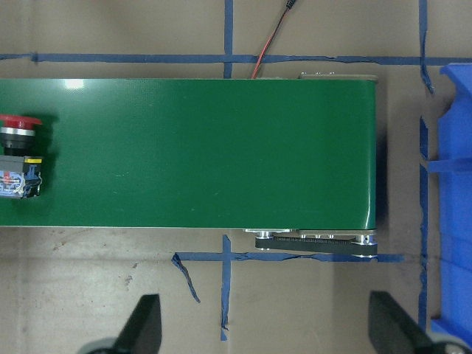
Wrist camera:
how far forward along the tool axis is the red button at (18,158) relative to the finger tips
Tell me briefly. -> Estimated 173 mm.
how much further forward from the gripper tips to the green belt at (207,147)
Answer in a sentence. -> The green belt at (207,147) is 194 mm ahead.
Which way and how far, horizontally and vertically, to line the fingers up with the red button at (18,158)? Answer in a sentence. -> Move 221 mm to the left and 57 mm up.
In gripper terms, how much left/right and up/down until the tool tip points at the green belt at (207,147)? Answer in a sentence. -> Correction is 43 mm to the left and 66 mm up.
